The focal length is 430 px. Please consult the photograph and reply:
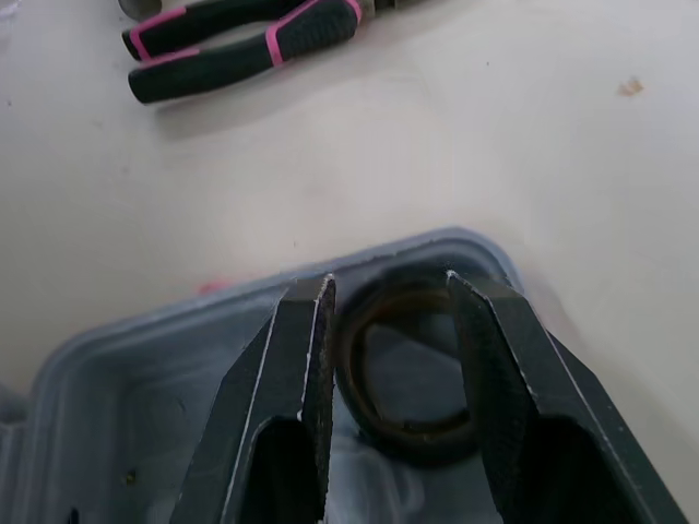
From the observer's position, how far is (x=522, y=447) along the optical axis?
0.198 feet

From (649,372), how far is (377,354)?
2.54 inches

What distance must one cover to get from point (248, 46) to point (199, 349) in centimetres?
12.3

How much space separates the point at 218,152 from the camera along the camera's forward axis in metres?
0.160

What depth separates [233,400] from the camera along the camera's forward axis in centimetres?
6.1

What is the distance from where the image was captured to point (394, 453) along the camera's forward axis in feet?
0.310

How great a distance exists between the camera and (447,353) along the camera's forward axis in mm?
108

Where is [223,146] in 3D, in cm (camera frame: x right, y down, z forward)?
(-4.8, -4.3, 16.1)

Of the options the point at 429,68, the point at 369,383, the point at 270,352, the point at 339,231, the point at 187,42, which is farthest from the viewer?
the point at 187,42

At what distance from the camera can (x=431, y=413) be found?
0.101 meters

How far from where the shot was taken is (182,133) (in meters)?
0.170

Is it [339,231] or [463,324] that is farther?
[339,231]

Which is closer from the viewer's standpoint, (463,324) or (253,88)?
(463,324)

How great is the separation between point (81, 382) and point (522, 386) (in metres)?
0.105

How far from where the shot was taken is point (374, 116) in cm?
15.4

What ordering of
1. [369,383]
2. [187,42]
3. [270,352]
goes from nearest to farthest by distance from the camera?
[270,352] < [369,383] < [187,42]

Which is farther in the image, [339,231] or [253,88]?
[253,88]

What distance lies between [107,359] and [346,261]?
0.220 feet

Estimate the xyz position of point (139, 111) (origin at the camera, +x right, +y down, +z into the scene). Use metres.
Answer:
(-0.090, -0.064, 0.181)

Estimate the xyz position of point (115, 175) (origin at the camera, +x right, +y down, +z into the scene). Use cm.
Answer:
(-9.0, -3.3, 16.4)

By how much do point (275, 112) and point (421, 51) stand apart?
61 mm

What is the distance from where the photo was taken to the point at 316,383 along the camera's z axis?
0.064 m
